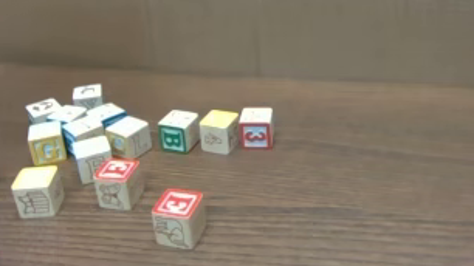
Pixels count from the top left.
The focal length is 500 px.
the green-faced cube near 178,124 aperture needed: 39 millimetres
